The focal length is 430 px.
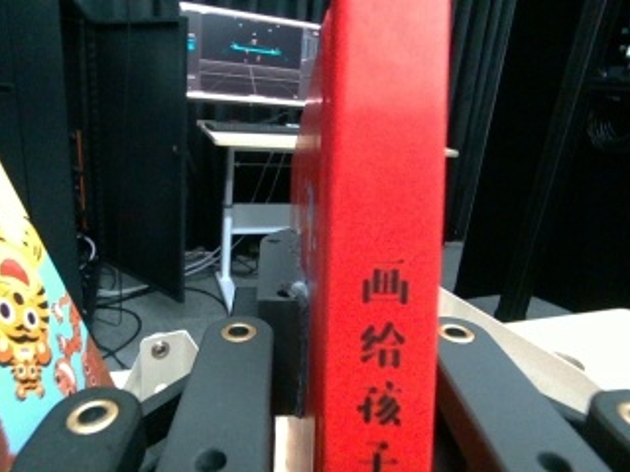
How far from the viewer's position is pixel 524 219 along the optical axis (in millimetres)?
1700

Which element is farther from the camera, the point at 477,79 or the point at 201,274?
the point at 477,79

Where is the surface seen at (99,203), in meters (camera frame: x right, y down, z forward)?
(-0.926, -0.139, 1.758)

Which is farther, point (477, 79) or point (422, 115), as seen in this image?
point (477, 79)

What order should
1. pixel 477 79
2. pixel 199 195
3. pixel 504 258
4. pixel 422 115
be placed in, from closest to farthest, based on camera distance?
1. pixel 422 115
2. pixel 504 258
3. pixel 199 195
4. pixel 477 79

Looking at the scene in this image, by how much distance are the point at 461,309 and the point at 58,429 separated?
0.785 feet

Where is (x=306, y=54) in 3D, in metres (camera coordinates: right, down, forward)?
(-0.042, -0.805, 1.880)

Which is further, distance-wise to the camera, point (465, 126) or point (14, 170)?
point (465, 126)

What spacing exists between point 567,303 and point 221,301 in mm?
1362

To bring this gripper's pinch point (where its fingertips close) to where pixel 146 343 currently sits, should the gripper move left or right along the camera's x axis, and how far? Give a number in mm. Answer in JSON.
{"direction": "left", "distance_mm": 85}

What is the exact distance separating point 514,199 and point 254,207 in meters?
1.061

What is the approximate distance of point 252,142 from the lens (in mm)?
1562

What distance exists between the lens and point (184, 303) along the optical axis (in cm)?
175.5

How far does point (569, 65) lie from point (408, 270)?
181.0 cm

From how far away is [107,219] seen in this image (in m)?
1.762

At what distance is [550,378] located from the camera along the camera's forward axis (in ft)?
0.686

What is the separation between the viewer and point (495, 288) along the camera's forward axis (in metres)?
1.777

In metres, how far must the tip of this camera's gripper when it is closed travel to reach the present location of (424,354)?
0.062

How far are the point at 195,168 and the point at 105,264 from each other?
0.599 m

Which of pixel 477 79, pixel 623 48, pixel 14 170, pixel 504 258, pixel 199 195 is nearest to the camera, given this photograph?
pixel 14 170

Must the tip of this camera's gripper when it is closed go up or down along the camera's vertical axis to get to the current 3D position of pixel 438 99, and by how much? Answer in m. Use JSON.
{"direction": "up", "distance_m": 0.022}

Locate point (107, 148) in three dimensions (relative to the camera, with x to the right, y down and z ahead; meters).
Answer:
(-0.846, -0.357, 1.668)

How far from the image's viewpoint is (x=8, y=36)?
41.51 inches

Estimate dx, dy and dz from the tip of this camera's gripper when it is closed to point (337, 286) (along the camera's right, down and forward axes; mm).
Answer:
(1, -1, -62)

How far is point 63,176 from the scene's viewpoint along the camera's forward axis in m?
1.242

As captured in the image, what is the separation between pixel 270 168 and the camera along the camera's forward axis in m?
2.077

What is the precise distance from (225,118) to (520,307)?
4.771 feet
